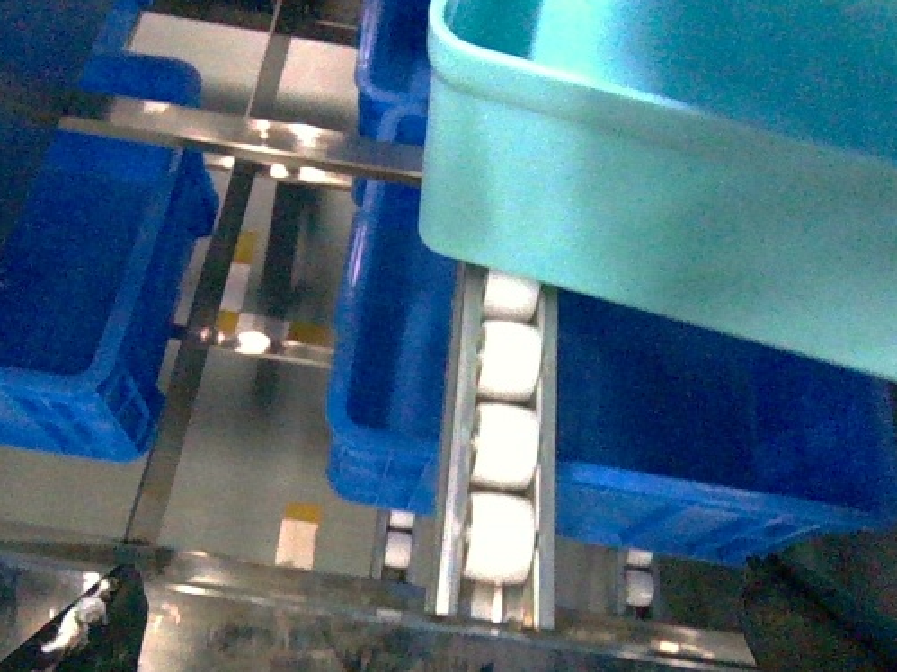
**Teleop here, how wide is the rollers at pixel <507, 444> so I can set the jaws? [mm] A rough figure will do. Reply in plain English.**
To grasp the rollers at pixel <507, 444>, the gripper must open about 23 mm.

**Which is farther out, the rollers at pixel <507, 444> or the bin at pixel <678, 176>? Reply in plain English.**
Of the two, the rollers at pixel <507, 444> and the bin at pixel <678, 176>, the farther is the rollers.

